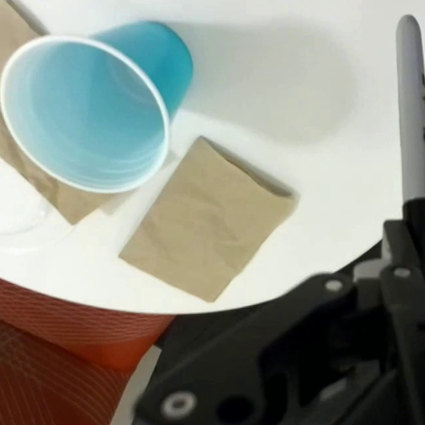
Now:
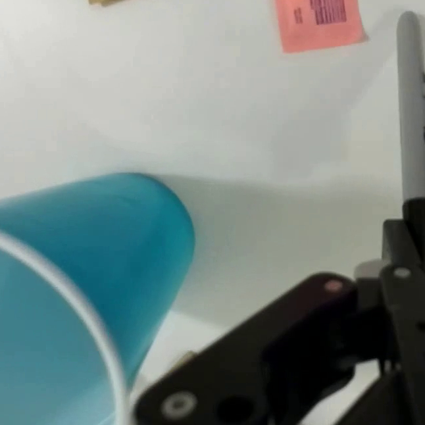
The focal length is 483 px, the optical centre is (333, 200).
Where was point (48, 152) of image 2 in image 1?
[95, 12]
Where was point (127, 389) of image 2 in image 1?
[169, 117]
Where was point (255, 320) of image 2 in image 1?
on the gripper
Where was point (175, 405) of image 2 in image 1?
on the gripper
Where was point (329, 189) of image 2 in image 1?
[271, 25]
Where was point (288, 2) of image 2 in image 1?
out of view
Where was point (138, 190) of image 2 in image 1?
[155, 32]
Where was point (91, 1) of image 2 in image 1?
out of view
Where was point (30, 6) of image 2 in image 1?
out of view
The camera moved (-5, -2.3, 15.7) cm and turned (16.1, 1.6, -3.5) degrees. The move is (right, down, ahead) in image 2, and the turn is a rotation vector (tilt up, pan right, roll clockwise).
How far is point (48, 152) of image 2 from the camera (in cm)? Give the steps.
Match in image 1: (95, 12)
Lens distortion: small
With the camera's turn undone = (95, 12) rotated by (-16.1, -1.6, 3.5) degrees = (102, 141)
Parallax in x = 102 − 48 = 54 px
Pixels from centre = 102 − 333 = -231 px
Depth = (focal length × move right − pixels from centre × move ahead) ÷ parallax = (483 × (-5) − (-231) × 15.7) ÷ 54 = (-2415 − (-3626.7)) ÷ 54 = 1211.7 ÷ 54 = 22.4 cm
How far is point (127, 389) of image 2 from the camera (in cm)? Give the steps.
Match in image 1: (169, 117)
Lens distortion: small
With the camera's turn undone = (169, 117) rotated by (-16.1, -1.6, 3.5) degrees = (157, 243)
Parallax in y = 243 − 389 = -146 px
Pixels from centre = 243 − 200 = 43 px
Depth = (focal length × move down − pixels from centre × move ahead) ÷ parallax = (483 × (-2.3) − 43 × 15.7) ÷ (-146) = (-1110.9 − 675.1) ÷ (-146) = -1786 ÷ (-146) = 12.2 cm
